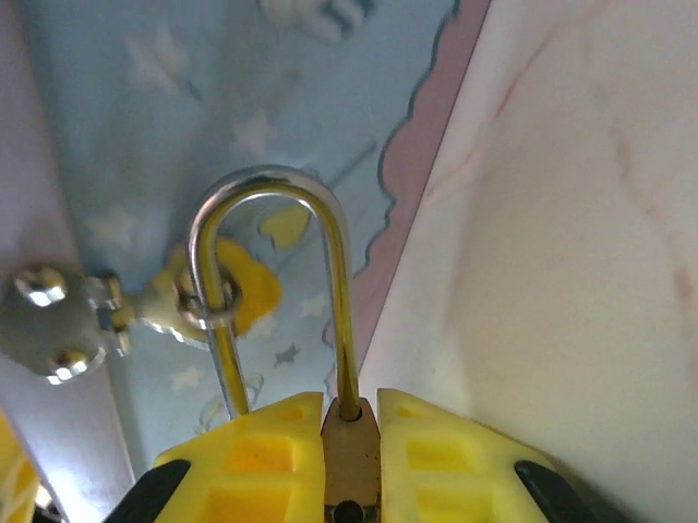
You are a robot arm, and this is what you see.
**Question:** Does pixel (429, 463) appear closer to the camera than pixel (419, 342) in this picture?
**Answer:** yes

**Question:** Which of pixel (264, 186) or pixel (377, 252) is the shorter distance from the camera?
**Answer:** pixel (264, 186)

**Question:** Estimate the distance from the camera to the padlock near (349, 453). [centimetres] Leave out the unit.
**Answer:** 7.8

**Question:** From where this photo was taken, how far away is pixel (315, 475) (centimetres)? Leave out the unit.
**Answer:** 6.4

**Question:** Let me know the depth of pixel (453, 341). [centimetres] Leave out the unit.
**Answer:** 8.3

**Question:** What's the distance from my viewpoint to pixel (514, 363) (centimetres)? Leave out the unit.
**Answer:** 7.1

